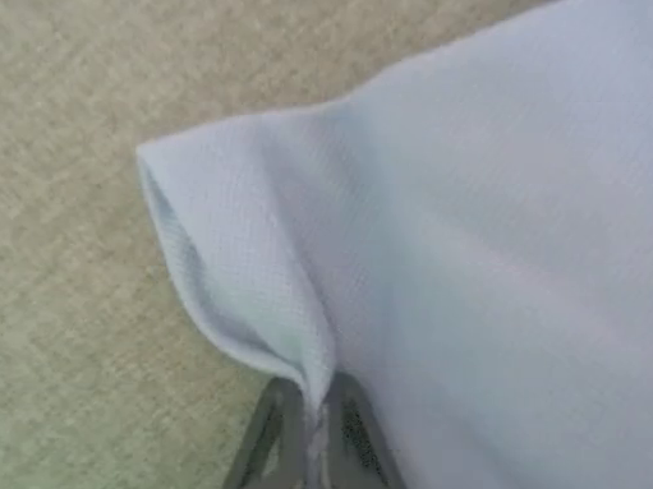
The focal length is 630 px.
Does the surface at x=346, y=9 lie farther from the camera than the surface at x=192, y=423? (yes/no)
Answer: Yes.
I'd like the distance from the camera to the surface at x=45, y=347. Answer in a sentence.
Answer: In this image, the depth of the surface at x=45, y=347 is roughly 10.7 cm.
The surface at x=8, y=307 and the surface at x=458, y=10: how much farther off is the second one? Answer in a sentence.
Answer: Relative to the surface at x=8, y=307, the surface at x=458, y=10 is further back by 2.2 cm.
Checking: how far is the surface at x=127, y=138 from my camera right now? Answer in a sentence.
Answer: The camera sees the surface at x=127, y=138 at a depth of 12.0 cm.
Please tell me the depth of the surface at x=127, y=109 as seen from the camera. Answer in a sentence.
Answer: In this image, the depth of the surface at x=127, y=109 is roughly 12.3 cm.
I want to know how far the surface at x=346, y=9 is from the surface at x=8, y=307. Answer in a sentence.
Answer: The surface at x=8, y=307 lies at a distance from the surface at x=346, y=9 of about 8.6 cm.
